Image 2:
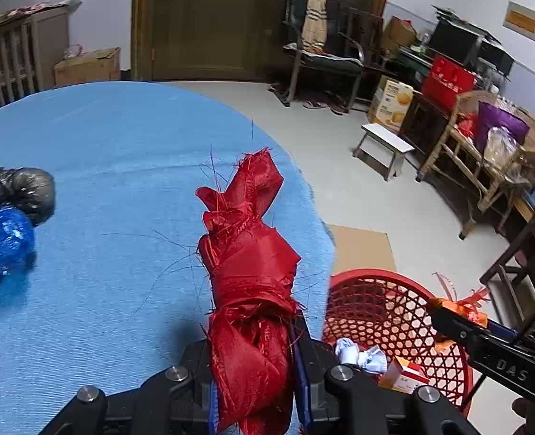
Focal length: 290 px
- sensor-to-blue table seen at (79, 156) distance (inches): 13.1
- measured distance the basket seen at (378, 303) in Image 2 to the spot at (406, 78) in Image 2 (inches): 105.6
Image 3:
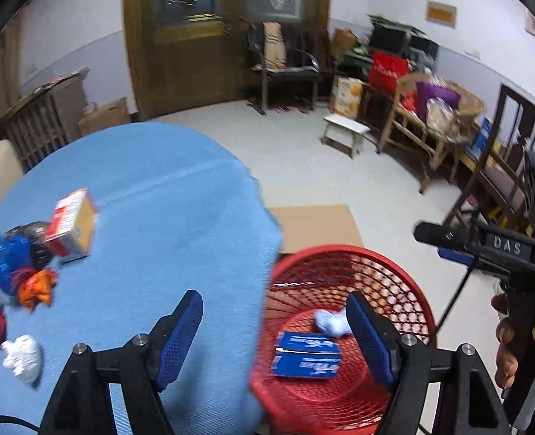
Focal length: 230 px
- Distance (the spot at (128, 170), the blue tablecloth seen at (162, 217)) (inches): 6.3
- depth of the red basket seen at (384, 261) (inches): 10.7
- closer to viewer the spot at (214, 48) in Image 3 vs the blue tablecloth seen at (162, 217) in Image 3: blue tablecloth seen at (162, 217) in Image 3
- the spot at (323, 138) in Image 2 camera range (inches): 73.7
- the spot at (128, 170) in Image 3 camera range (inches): 13.2
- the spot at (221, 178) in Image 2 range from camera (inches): 13.1
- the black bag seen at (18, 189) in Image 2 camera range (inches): 8.6
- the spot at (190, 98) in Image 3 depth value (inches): 88.3
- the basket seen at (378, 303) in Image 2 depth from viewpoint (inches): 14.3
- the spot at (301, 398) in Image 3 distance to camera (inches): 9.7
